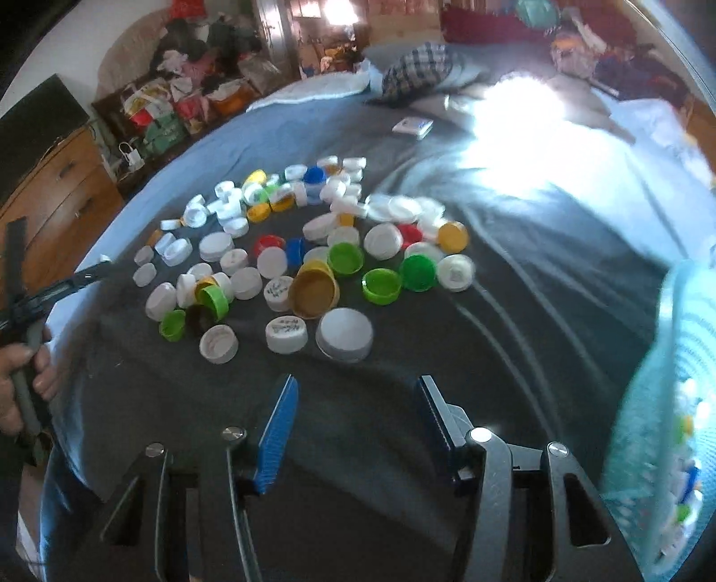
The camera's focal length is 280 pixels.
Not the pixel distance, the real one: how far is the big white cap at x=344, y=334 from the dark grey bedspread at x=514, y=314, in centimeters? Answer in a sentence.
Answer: The actual distance between the big white cap at x=344, y=334 and the dark grey bedspread at x=514, y=314 is close to 13.9 cm.
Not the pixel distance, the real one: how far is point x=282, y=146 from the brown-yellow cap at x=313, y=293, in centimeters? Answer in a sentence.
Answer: The actual distance between point x=282, y=146 and the brown-yellow cap at x=313, y=293 is close to 39.0 cm.
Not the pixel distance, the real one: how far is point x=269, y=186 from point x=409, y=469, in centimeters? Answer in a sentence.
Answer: The actual distance between point x=269, y=186 and point x=409, y=469 is close to 34.9 cm.
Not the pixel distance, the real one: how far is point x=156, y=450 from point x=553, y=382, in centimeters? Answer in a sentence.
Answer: The actual distance between point x=156, y=450 and point x=553, y=382 is close to 23.6 cm.
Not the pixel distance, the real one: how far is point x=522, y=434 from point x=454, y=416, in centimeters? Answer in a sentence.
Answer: The actual distance between point x=522, y=434 and point x=454, y=416 is close to 11.1 cm.
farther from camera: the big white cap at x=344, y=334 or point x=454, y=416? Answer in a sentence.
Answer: Ranking the big white cap at x=344, y=334 and point x=454, y=416 by depth, the farther comes out as the big white cap at x=344, y=334.
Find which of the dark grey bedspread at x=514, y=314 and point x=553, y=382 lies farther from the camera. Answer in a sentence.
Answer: Between the dark grey bedspread at x=514, y=314 and point x=553, y=382, the one lying at greater depth is the dark grey bedspread at x=514, y=314.
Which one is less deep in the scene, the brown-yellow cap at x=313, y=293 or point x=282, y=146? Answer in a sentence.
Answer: Of the brown-yellow cap at x=313, y=293 and point x=282, y=146, the one in front from the camera's view is the brown-yellow cap at x=313, y=293.
